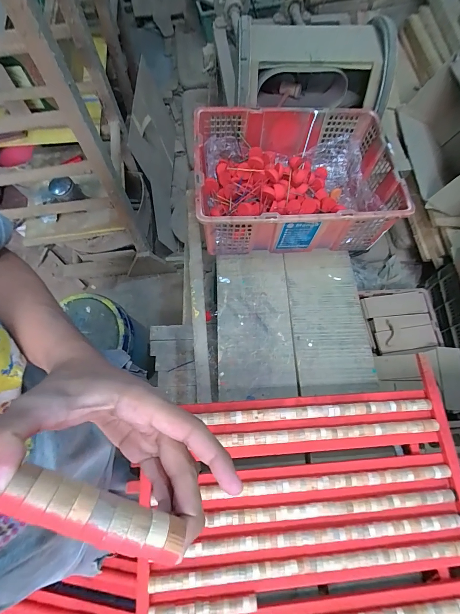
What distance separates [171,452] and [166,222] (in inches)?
57.47

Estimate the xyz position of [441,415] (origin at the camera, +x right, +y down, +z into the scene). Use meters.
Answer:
(0.428, 0.220, 0.609)

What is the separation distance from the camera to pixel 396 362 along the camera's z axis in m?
1.12

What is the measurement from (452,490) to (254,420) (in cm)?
38.8

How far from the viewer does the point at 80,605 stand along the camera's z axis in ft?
2.33

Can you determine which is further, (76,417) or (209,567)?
(209,567)

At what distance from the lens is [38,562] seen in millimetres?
361

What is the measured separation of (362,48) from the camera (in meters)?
0.81

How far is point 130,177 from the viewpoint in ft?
4.25

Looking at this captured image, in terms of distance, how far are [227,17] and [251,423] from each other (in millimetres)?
1649

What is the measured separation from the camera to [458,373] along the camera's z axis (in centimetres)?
110.5

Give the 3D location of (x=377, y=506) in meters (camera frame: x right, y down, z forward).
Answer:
(0.266, 0.357, 0.540)

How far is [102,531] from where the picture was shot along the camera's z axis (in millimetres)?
152

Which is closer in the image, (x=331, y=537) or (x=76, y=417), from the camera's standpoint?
(x=76, y=417)

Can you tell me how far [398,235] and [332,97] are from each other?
75.7 cm

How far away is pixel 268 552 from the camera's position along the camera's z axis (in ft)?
1.69

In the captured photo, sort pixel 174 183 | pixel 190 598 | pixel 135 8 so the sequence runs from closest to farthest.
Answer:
pixel 190 598, pixel 174 183, pixel 135 8

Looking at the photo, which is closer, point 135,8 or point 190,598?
point 190,598

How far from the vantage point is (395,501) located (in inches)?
21.56

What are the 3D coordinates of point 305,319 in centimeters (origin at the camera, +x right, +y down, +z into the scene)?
(18.4, 3.0, 73.3)

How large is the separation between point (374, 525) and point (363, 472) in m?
0.08

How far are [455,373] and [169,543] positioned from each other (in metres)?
1.28

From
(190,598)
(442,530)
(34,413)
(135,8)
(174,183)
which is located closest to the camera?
(34,413)
